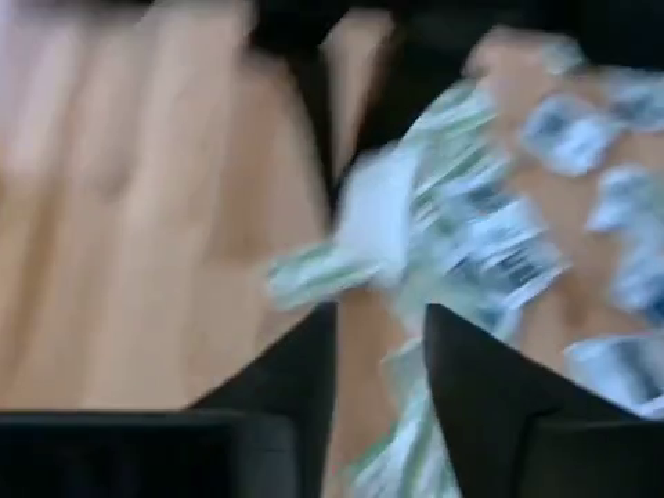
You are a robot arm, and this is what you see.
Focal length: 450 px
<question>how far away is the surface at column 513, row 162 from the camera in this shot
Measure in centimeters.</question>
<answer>Approximately 31.7 cm</answer>
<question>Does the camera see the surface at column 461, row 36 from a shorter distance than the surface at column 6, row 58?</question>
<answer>Yep</answer>
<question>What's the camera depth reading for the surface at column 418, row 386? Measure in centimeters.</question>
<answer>Approximately 24.9 cm</answer>
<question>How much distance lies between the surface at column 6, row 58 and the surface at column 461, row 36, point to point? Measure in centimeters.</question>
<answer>Approximately 36.1 cm</answer>
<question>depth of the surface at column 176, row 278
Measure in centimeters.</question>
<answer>Approximately 28.1 cm</answer>
